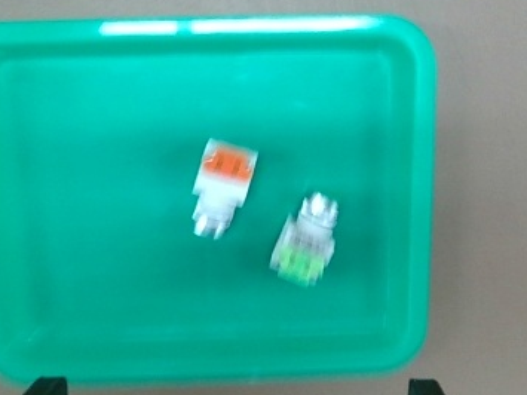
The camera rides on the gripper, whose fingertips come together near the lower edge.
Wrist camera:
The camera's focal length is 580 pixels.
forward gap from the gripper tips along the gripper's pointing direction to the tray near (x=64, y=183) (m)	0.26
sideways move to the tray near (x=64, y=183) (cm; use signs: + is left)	+15
